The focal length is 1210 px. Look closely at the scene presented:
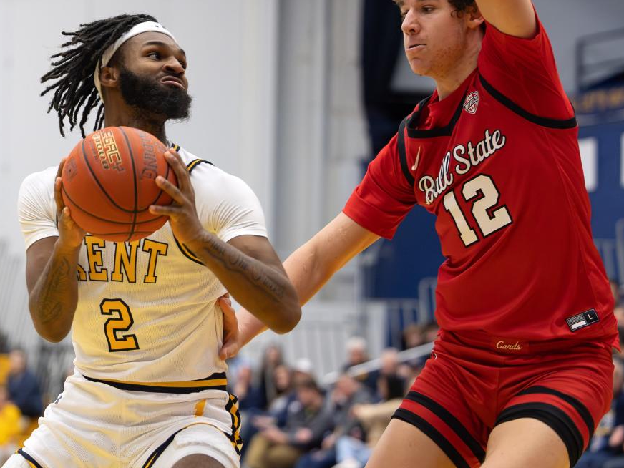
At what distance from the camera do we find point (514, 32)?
3834 mm

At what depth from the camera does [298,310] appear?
3.98 meters

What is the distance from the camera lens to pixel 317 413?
46.1ft

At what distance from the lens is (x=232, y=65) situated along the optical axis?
21.7 m

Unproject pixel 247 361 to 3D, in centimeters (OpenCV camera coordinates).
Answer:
(-91, 181, 1727)

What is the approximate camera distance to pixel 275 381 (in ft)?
51.3

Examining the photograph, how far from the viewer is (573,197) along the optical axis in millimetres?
3997

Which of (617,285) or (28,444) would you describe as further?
(617,285)

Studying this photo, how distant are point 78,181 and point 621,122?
589 inches

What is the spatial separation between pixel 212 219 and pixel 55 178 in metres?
0.55

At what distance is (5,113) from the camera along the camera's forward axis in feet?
69.1

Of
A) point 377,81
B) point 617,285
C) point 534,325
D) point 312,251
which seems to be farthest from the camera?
point 377,81

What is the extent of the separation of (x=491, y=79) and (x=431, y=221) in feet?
55.3

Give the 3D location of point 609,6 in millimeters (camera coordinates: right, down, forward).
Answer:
(5044, -3858, 20707)

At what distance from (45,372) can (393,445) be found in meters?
15.2

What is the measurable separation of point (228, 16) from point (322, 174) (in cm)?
332

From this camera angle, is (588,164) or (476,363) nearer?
(476,363)

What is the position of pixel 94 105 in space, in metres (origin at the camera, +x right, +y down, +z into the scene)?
(-0.86, -0.51, 4.72)

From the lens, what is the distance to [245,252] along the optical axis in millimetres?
3937

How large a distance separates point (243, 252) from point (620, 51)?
1748 centimetres

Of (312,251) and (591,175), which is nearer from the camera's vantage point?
(312,251)

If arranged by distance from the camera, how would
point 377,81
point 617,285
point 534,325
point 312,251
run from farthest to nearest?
point 377,81 → point 617,285 → point 312,251 → point 534,325

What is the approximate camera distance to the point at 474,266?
4070 mm
